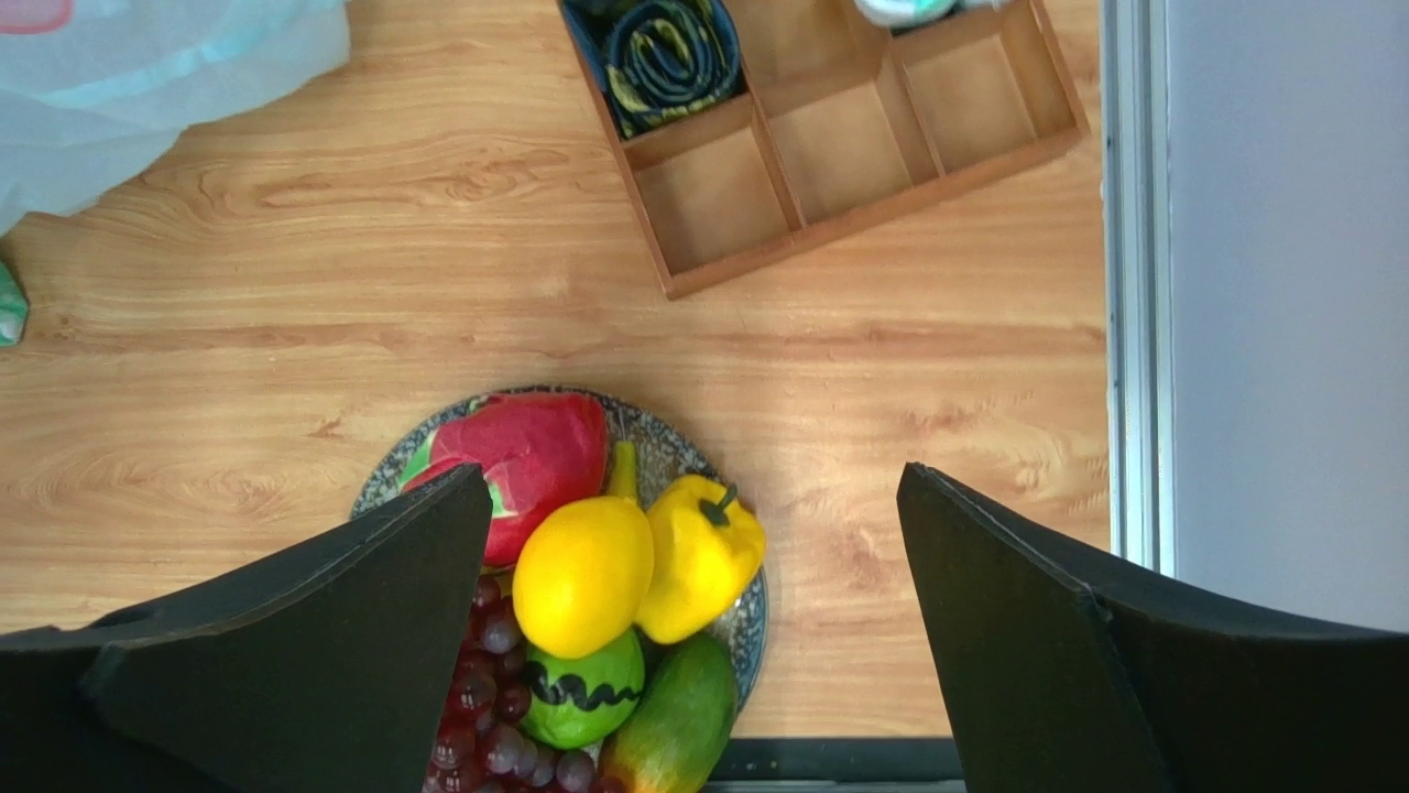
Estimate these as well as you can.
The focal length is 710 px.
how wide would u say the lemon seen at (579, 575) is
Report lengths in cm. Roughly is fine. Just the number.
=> 6
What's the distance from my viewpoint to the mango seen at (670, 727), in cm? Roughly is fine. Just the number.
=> 40
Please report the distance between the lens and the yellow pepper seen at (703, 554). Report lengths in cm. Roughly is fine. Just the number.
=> 38
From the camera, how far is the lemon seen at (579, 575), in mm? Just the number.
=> 337
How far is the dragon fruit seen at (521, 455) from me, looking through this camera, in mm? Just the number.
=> 364
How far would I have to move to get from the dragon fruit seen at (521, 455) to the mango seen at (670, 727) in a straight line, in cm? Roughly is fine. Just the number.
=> 18
